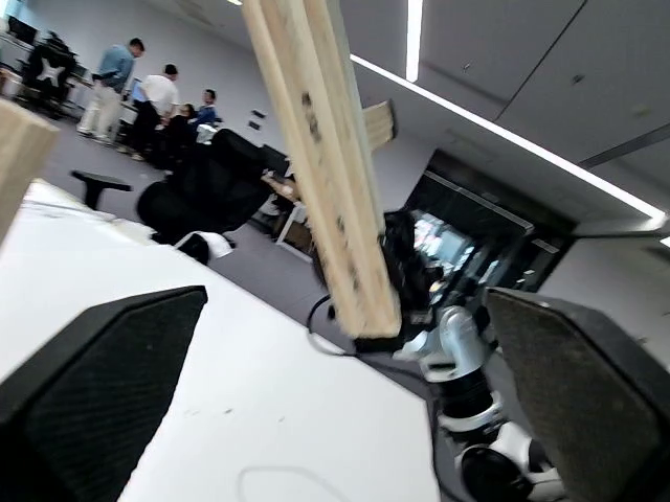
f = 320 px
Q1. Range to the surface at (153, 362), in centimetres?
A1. Looks like 7.0 centimetres.

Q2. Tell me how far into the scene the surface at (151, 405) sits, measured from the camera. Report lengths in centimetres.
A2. I'd say 6.9 centimetres.

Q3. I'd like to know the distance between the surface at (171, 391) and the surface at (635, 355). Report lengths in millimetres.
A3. roughly 96 millimetres

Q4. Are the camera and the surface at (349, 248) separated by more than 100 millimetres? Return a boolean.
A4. True

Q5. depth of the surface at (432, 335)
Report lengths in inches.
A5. 12.4 inches from the camera.

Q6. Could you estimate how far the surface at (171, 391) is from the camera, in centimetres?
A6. About 7.7 centimetres.

